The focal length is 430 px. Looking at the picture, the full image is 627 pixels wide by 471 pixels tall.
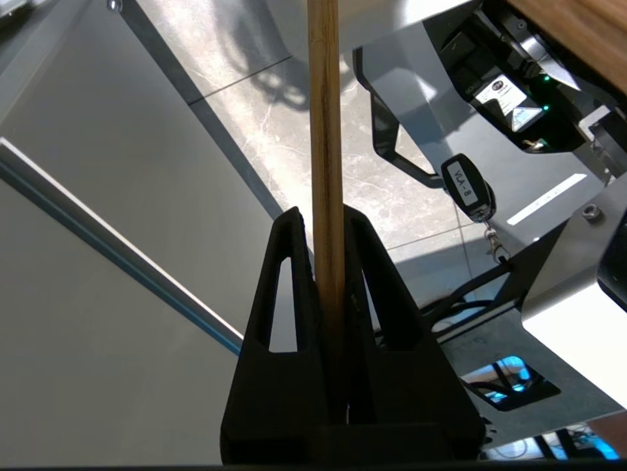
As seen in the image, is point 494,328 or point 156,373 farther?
point 156,373

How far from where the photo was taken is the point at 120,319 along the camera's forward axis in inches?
15.17

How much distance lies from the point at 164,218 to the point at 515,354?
40.4cm

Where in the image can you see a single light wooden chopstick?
[325,131]

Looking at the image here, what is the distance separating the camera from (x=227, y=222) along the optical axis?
2.288 ft

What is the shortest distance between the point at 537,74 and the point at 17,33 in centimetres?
62.6

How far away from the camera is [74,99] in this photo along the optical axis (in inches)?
16.60

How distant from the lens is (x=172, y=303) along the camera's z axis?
0.471m

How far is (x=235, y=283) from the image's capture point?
0.648 meters

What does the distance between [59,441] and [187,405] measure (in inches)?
6.15

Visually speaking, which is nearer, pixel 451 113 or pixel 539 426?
pixel 539 426

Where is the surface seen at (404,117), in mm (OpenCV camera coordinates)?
(121, -159, 579)

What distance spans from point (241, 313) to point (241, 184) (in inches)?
10.76

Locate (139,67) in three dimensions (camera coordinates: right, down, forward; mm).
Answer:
(-243, -234, 575)

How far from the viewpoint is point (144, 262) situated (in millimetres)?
450

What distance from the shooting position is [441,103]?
555 mm

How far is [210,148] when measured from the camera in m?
0.724

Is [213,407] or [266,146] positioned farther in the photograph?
[266,146]
